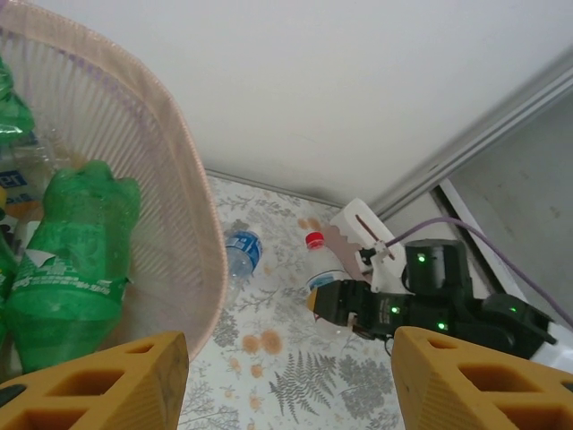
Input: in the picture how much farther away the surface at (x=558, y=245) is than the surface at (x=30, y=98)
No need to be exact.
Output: 506 millimeters, approximately.
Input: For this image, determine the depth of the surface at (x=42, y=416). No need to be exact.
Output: Close to 59 millimeters.
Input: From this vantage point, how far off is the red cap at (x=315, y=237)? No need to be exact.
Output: Approximately 699 millimeters.
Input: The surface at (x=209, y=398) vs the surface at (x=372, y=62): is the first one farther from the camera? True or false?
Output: false
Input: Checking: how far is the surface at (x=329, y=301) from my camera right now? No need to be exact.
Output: The camera is 491 millimeters from the surface at (x=329, y=301).
